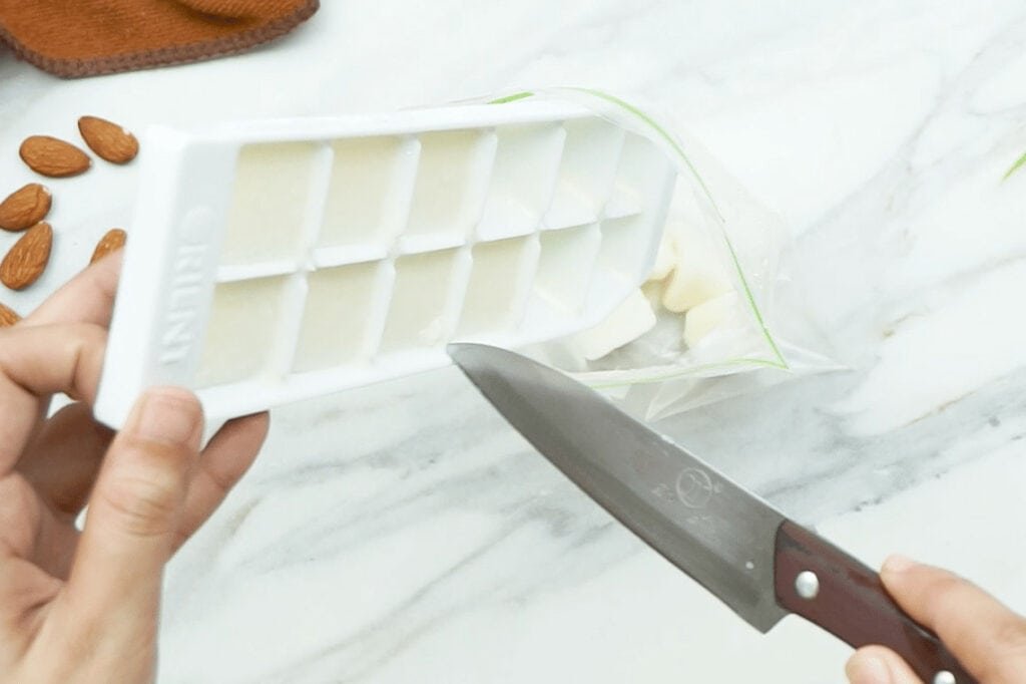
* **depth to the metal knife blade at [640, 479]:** 512 millimetres.
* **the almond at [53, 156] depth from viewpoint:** 600 millimetres.
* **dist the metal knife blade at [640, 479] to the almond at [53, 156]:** 233 millimetres.
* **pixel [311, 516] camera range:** 609 millimetres.
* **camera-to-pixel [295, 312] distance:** 506 millimetres.
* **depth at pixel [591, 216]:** 556 millimetres.
